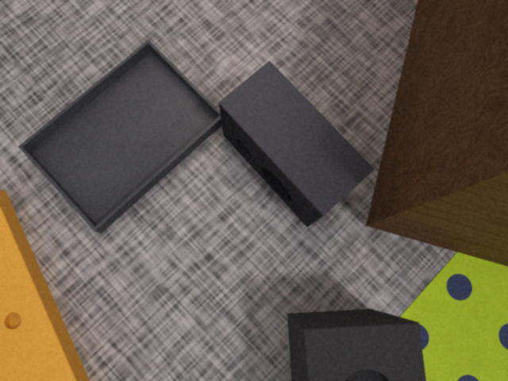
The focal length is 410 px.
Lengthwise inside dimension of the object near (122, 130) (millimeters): 106 mm
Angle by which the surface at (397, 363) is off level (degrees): 0 degrees
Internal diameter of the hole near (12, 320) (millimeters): 10 mm
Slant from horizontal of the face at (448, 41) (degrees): 90 degrees
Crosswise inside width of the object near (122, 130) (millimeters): 72 mm
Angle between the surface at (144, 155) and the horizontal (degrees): 0 degrees
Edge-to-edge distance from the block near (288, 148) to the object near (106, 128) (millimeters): 6 mm
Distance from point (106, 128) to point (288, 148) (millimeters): 132 mm
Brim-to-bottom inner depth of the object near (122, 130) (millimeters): 11 mm
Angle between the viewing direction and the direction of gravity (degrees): 11 degrees
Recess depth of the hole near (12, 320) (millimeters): 5 mm
